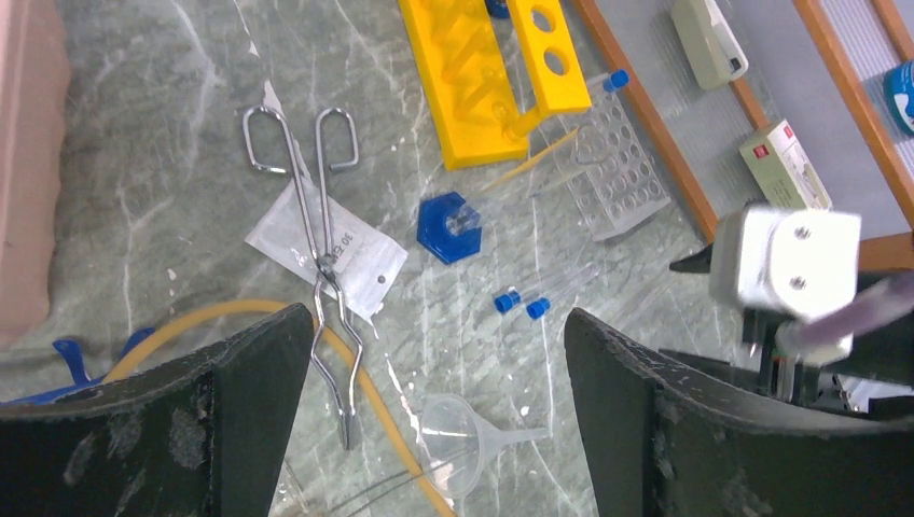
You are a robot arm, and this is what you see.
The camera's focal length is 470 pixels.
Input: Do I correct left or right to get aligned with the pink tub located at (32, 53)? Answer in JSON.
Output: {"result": "left"}
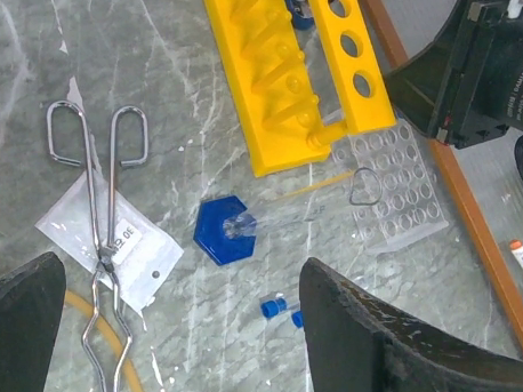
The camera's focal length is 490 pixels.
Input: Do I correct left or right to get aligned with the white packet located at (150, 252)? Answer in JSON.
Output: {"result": "left"}
